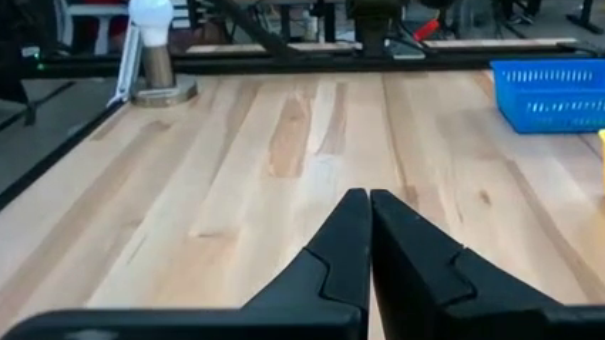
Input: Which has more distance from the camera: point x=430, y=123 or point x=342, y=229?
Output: point x=430, y=123
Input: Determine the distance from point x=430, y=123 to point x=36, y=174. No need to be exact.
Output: 442 millimeters
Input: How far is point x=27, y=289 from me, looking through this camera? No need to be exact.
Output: 352 millimeters
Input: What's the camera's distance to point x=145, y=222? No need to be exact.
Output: 416 millimeters
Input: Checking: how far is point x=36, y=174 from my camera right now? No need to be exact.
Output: 502 millimeters
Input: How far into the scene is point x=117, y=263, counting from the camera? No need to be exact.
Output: 370 millimeters
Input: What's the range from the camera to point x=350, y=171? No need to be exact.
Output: 470 millimeters
